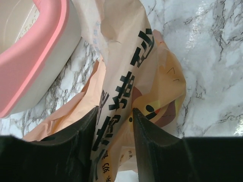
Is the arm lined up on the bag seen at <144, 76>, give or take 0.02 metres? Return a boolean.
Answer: False
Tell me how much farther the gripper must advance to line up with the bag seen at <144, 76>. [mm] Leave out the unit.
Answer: 13
